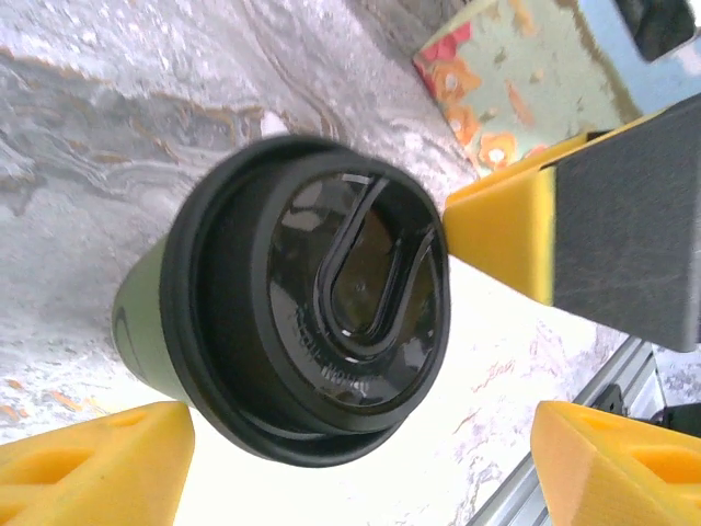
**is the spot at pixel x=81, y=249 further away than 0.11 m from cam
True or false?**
True

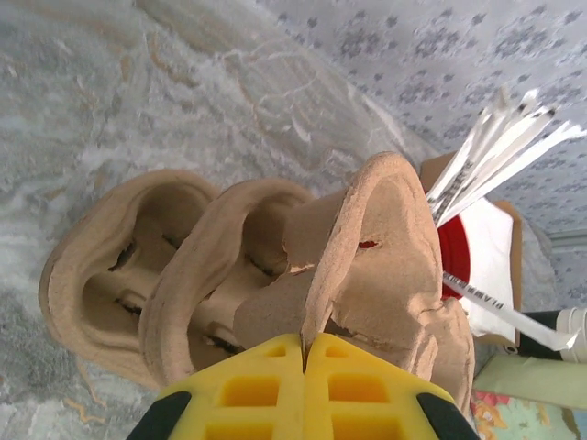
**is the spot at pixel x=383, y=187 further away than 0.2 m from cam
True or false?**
False

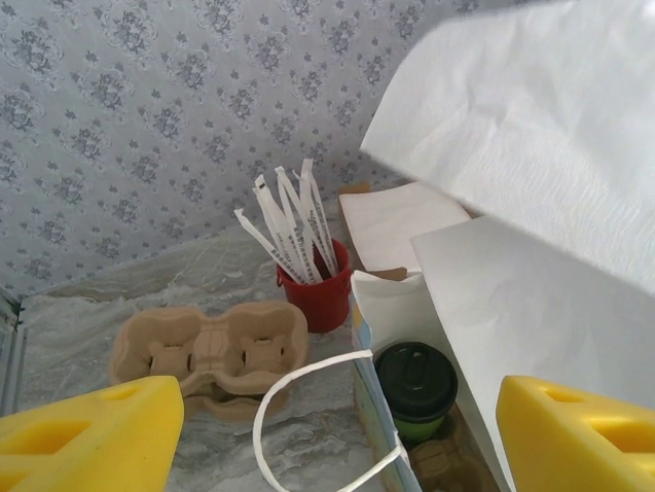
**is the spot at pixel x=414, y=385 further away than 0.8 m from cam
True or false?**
False

